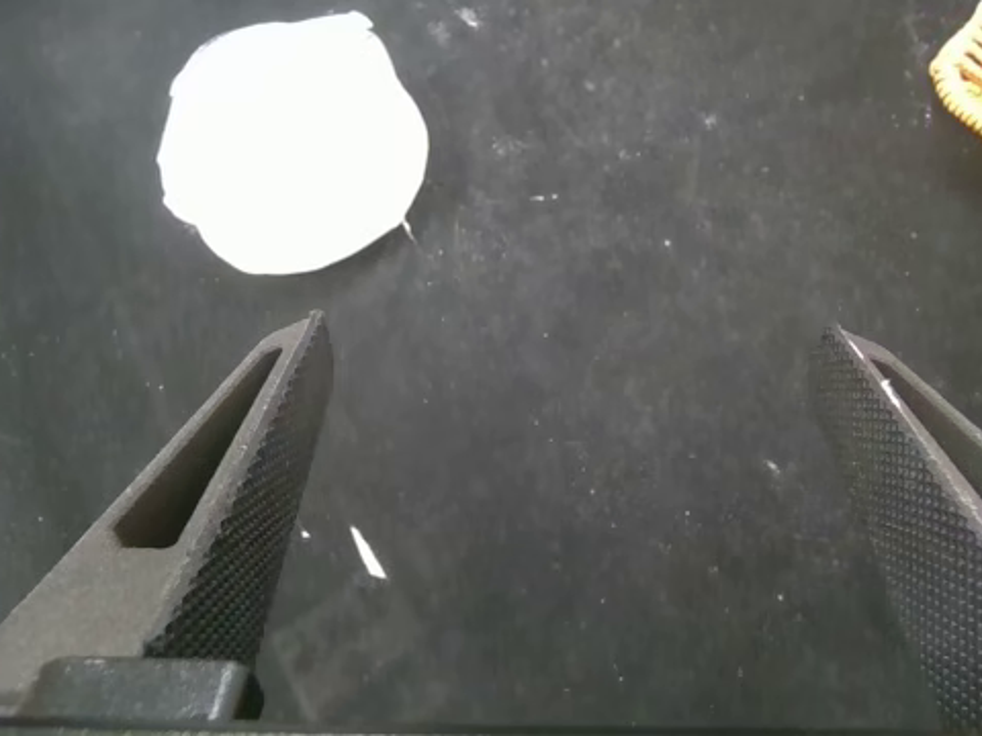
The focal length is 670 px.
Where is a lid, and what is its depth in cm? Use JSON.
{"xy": [289, 142], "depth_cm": 28.8}
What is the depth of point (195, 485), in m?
0.090
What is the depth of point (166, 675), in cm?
6.3
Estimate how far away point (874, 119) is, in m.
0.254
